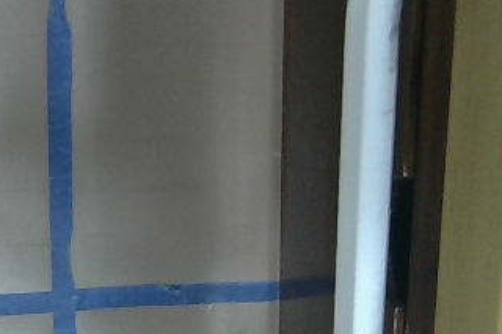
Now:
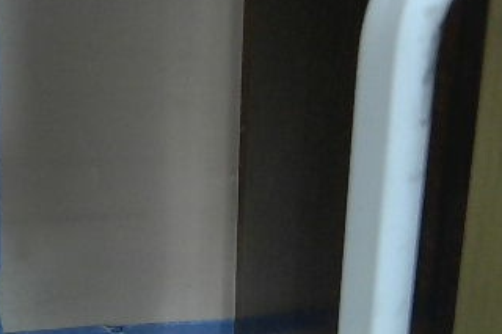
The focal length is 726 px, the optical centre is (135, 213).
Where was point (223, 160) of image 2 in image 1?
[267, 138]
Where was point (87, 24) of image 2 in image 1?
[147, 20]
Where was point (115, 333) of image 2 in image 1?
[172, 291]
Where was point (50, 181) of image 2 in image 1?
[116, 156]
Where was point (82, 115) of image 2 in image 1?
[143, 99]
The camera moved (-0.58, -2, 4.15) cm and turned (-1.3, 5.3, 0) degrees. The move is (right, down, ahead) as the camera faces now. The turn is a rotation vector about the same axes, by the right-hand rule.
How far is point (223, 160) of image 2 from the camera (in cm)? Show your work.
In image 1: (267, 138)
Lens distortion: small
With the camera's turn undone = (267, 138) rotated by (1.3, -5.3, 0) degrees = (199, 122)
Disparity in y = 122 − 160 = -38 px
Pixels from centre = 122 − 213 = -91 px
Depth = (focal length × move down − pixels from centre × move ahead) / disparity = (726 × (-2) − (-91) × 4.15) / (-38) = (-1452 − (-377.65)) / (-38) = -1074.35 / (-38) = 28.3 cm
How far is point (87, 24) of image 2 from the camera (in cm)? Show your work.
In image 1: (147, 20)
Lens distortion: small
With the camera's turn undone = (147, 20) rotated by (1.3, -5.3, 0) degrees = (80, 2)
Disparity in y = 2 − 24 = -22 px
Pixels from centre = 2 − 213 = -211 px
Depth = (focal length × move down − pixels from centre × move ahead) / disparity = (726 × (-2) − (-211) × 4.15) / (-22) = (-1452 − (-875.65)) / (-22) = -576.35 / (-22) = 26.2 cm
